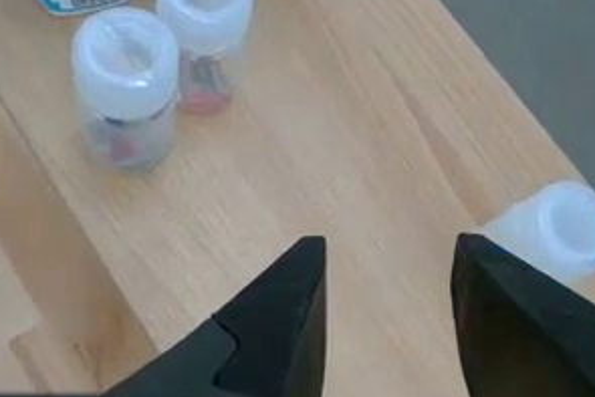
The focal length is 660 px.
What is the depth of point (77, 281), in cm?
36.5
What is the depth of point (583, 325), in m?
0.072
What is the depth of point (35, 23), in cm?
26.1
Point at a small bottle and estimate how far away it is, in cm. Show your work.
Location: (124, 45)
Edge pixels: (75, 88), (176, 88)
Size in pixels = 176 - 75 = 101 px
Real size: about 3.0 cm
Distance = focal length * real size / size in pixels = 660 * 3.0 / 101 = 19.6 cm
